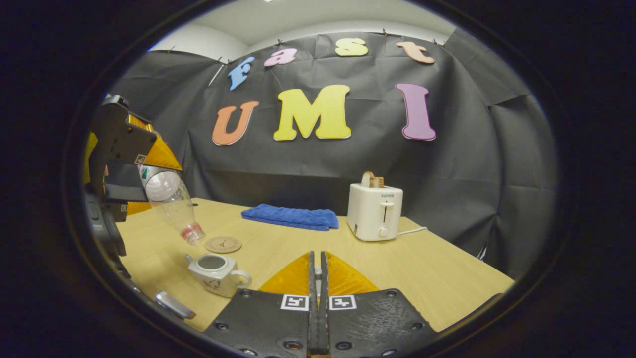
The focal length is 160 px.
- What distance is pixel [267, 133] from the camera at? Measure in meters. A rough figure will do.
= 0.75
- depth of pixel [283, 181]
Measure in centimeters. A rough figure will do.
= 74
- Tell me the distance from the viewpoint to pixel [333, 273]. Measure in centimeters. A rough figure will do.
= 10
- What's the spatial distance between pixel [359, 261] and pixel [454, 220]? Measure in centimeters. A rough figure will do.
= 60
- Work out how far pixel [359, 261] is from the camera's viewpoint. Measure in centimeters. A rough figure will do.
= 32
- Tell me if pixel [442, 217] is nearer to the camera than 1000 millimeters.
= Yes.
